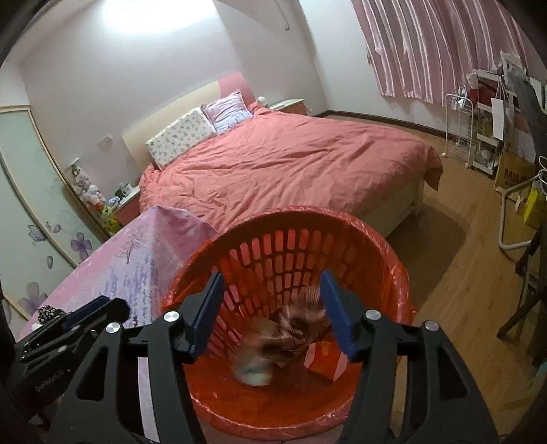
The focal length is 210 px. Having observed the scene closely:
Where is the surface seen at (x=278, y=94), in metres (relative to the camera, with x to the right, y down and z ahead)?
(0.060, -1.596, 2.274)

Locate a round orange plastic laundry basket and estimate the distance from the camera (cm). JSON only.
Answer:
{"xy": [372, 259], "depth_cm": 20.4}

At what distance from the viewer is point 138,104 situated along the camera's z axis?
1597 millimetres

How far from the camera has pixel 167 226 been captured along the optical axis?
0.445 metres

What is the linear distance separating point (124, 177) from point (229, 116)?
4.308ft

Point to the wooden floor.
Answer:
[454, 259]

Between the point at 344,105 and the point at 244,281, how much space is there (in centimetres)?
282.7

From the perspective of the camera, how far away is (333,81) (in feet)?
7.376

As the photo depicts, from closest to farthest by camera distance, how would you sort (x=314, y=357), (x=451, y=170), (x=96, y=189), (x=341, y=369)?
(x=341, y=369) < (x=314, y=357) < (x=451, y=170) < (x=96, y=189)

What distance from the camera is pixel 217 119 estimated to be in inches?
74.49

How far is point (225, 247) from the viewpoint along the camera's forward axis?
30.0 cm

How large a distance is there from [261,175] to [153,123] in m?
1.614

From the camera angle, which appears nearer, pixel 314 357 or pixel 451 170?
pixel 314 357

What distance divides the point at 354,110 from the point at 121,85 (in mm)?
2774

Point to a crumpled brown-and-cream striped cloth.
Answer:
(296, 333)

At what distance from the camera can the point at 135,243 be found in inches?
14.04

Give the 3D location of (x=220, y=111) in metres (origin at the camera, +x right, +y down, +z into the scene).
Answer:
(-0.548, -1.140, 1.897)

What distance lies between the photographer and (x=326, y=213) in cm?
24.3

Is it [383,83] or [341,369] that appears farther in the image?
[383,83]

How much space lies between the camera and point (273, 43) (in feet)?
6.232
